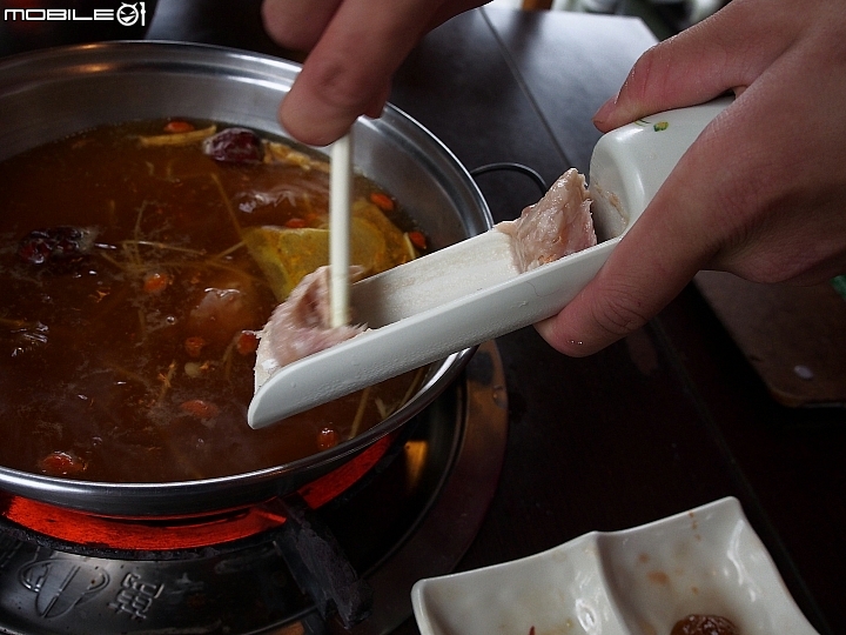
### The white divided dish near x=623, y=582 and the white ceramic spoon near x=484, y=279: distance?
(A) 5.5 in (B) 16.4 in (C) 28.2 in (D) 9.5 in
(A) 5.5 in

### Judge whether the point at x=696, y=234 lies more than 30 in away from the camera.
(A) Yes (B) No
(B) No

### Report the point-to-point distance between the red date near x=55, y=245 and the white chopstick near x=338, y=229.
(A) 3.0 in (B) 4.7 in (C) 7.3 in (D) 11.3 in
(C) 7.3 in

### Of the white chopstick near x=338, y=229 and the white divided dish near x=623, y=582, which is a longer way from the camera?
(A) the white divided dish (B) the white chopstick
(A) the white divided dish

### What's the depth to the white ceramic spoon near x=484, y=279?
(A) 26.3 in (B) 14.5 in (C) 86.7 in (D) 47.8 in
(B) 14.5 in

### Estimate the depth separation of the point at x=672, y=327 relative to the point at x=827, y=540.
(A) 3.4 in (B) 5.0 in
(A) 3.4 in

